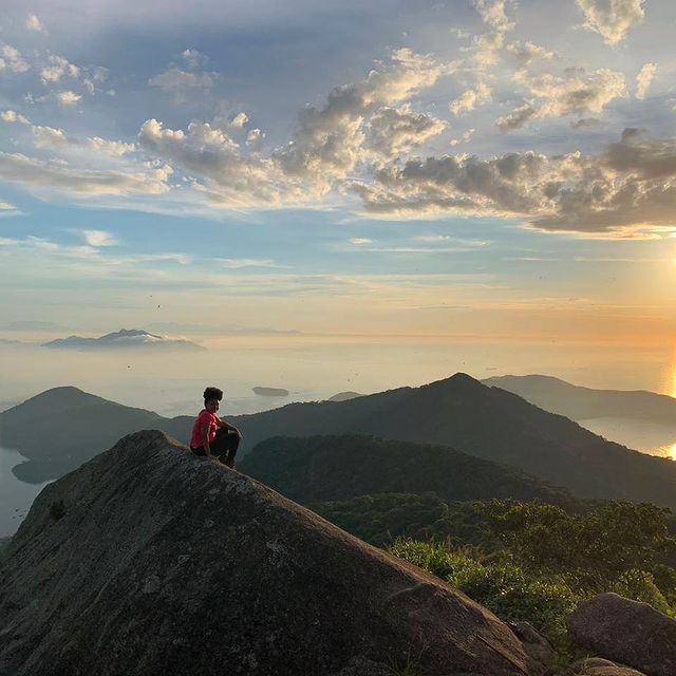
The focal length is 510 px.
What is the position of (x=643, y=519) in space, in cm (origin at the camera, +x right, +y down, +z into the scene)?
(1277, 757, 2136)

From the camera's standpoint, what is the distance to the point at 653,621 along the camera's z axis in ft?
32.3

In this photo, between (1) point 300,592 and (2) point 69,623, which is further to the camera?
(2) point 69,623

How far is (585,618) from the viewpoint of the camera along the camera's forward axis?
10570mm

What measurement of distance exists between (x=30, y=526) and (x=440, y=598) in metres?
19.4

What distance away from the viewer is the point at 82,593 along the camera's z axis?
38.1 ft

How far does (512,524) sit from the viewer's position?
77.5ft

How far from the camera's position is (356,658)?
805 centimetres

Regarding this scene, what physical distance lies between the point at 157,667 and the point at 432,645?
447cm

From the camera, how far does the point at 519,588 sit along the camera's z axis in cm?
1373

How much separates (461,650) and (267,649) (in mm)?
3186

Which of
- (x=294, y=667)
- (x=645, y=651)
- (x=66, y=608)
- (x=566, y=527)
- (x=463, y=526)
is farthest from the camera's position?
(x=463, y=526)

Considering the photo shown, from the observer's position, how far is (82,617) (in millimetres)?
10500

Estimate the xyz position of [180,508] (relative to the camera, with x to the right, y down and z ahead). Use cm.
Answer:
(-334, 361, 1083)

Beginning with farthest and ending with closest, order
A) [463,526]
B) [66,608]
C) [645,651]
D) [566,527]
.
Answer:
[463,526] > [566,527] > [66,608] > [645,651]

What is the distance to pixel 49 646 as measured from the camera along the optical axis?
425 inches

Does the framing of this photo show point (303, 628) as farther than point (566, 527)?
No

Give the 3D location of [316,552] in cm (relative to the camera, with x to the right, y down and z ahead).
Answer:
(-39, 389, 927)

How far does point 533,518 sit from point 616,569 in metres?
3.70

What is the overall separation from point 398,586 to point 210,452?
5.82 metres

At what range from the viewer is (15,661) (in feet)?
37.4

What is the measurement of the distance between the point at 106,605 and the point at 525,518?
62.9 ft

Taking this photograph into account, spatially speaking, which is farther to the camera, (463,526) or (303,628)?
(463,526)
